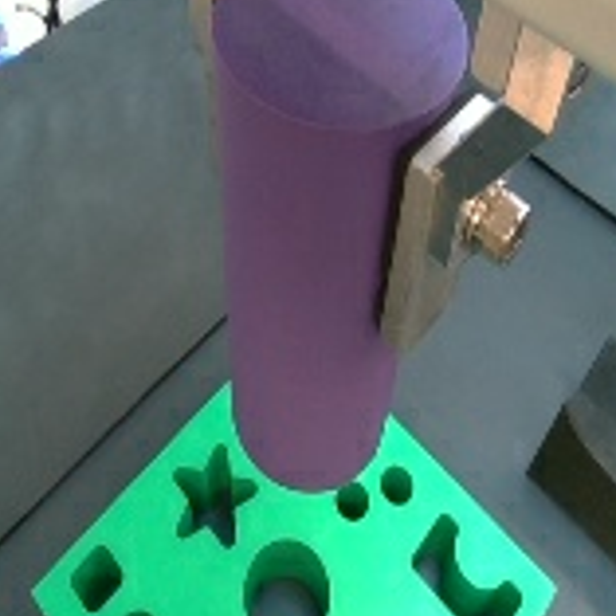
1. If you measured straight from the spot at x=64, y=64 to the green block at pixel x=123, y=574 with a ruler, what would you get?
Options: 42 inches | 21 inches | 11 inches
11 inches
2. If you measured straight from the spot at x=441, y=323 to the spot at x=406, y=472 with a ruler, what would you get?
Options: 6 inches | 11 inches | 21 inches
6 inches
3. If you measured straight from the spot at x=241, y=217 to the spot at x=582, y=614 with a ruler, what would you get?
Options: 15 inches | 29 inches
15 inches
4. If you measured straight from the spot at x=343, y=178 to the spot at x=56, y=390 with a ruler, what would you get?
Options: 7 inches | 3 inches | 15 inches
15 inches
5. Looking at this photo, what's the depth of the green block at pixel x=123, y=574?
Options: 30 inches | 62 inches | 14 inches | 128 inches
14 inches
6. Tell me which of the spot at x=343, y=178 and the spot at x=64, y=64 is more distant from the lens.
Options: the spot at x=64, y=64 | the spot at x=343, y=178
the spot at x=64, y=64
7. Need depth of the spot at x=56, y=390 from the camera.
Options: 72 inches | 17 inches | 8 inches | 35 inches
17 inches
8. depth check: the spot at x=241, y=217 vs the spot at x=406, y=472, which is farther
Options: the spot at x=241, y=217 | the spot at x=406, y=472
the spot at x=406, y=472
